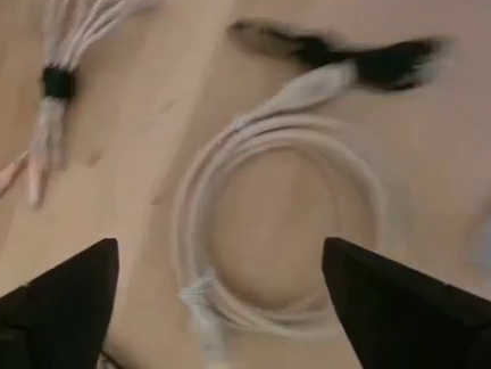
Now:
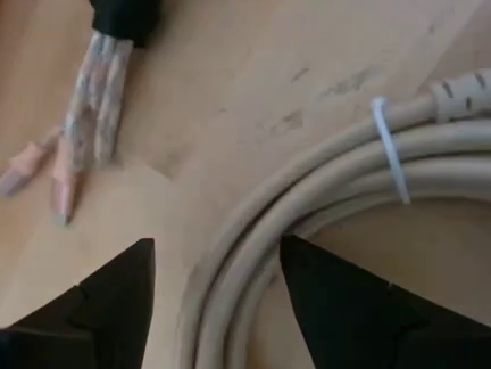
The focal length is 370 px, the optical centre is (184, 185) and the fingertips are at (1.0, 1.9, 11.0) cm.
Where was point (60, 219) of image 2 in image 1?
[34, 206]
